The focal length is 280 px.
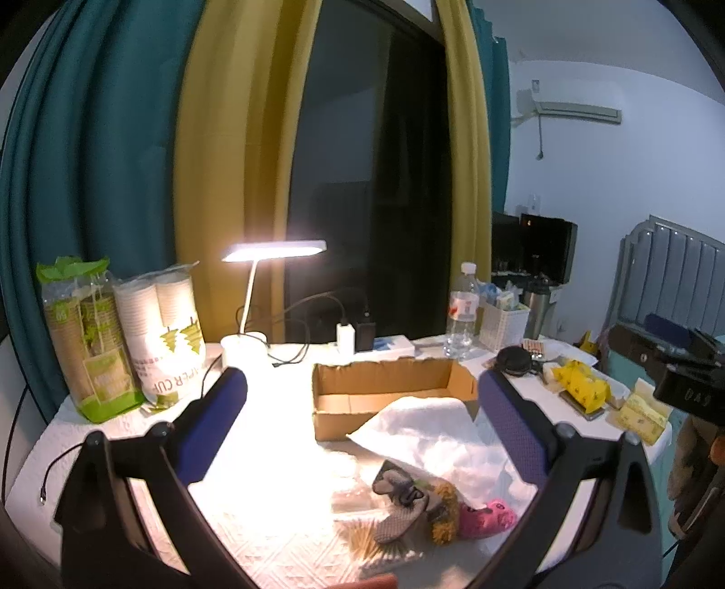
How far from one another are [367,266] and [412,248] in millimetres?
248

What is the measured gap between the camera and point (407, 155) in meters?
1.108

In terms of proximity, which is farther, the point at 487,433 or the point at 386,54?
the point at 386,54

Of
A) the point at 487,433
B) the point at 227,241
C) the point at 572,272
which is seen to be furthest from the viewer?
the point at 572,272

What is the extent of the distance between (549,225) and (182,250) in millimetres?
2098

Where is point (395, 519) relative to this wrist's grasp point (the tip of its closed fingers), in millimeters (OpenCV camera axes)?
(36, 194, 79)

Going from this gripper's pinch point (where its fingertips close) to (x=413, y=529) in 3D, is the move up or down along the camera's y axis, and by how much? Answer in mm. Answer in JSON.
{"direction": "down", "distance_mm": 207}

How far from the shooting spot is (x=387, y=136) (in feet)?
3.375

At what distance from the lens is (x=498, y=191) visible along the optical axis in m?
1.586

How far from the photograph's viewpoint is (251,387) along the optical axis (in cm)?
46.0

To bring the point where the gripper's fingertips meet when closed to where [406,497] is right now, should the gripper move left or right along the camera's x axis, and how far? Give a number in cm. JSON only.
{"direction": "right", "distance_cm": 5.0}

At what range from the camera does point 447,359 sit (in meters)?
0.490

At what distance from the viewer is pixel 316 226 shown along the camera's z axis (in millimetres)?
933

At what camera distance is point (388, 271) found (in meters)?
1.167

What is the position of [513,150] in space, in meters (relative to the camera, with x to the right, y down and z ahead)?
(1.297, -1.211, 1.867)

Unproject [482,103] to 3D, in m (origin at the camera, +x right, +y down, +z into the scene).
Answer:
(0.574, -0.885, 0.984)

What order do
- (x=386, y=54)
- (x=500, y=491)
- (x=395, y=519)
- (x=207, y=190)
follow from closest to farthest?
(x=395, y=519), (x=500, y=491), (x=207, y=190), (x=386, y=54)

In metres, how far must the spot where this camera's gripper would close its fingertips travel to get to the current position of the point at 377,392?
0.382

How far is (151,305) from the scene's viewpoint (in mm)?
335

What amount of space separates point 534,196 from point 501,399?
7.517ft

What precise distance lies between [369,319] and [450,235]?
0.758 meters

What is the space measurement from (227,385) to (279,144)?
0.639 m

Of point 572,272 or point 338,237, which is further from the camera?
point 572,272

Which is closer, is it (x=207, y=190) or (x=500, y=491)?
(x=500, y=491)

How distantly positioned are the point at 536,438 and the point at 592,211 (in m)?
2.342

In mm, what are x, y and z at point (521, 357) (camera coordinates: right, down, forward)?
(359, 143, 532)

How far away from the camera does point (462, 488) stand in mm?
260
